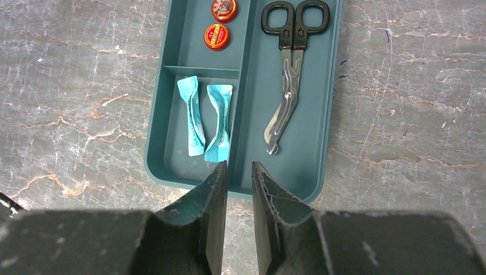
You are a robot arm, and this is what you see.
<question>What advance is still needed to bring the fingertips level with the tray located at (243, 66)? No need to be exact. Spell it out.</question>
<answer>Eleven centimetres</answer>
